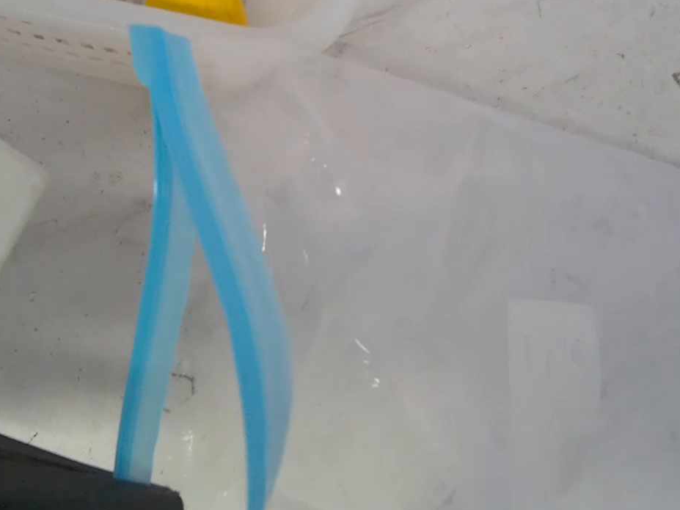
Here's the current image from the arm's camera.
Taking 0.12 m as the threshold, is pixel <626, 467> beyond it from the camera? Write 1 for yes and 0 for no.
Answer:
1
Taking 0.09 m as the threshold, is pixel <113, 406> beyond it from the camera? Write 1 for yes and 0 for no.
Answer:
1
Taking 0.18 m as the threshold, is pixel <73, 182> beyond it from the camera? Write 1 for yes and 0 for no.
Answer:
1
Taking 0.37 m as the threshold, is pixel <560, 413> beyond it from the camera? Write 1 for yes and 0 for no.
Answer:
0
Taking 0.7 m as the threshold, is pixel <358, 95> beyond it from the camera? Write 1 for yes and 0 for no.
Answer:
0
